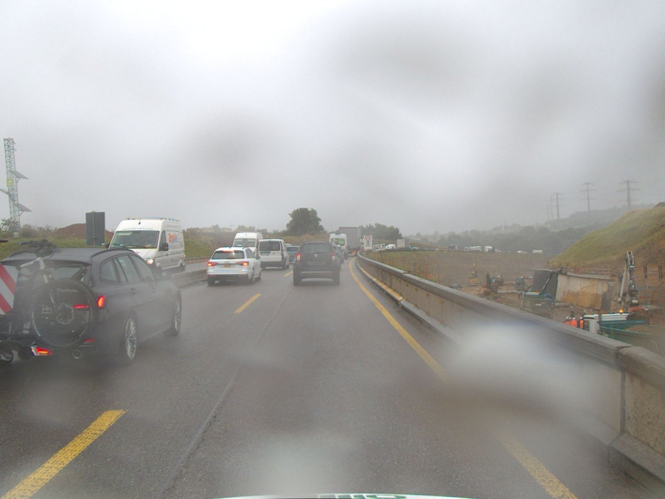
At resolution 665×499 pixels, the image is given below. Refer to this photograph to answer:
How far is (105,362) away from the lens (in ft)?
23.5

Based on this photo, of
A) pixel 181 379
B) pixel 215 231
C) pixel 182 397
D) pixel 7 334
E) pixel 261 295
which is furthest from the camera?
pixel 215 231

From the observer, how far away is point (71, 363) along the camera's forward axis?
6870 millimetres

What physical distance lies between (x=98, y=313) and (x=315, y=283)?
1841 centimetres

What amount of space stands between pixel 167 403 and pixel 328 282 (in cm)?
1811

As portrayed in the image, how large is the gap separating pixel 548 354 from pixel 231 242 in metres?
19.5

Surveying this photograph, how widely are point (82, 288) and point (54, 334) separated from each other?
0.53m

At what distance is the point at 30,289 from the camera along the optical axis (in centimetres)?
669

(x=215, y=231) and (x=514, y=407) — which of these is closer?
(x=514, y=407)

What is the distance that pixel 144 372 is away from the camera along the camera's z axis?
741cm

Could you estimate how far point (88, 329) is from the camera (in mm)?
7124

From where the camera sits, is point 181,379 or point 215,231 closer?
point 181,379

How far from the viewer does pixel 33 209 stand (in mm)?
6660

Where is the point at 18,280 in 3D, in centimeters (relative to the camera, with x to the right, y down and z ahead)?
(-314, 30, 666)

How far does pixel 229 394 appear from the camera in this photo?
705 centimetres

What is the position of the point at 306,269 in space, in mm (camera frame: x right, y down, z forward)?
(-954, 696, 25047)

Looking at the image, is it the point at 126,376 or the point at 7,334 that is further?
the point at 126,376

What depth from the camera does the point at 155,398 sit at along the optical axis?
6892 mm

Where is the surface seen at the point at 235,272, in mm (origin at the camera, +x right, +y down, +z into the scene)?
(-3621, 841, 25055)

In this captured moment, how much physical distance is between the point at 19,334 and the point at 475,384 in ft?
16.0

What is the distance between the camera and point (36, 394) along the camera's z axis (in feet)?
22.0

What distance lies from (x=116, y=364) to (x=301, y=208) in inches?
706

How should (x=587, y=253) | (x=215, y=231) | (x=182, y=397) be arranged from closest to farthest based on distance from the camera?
(x=587, y=253) → (x=182, y=397) → (x=215, y=231)
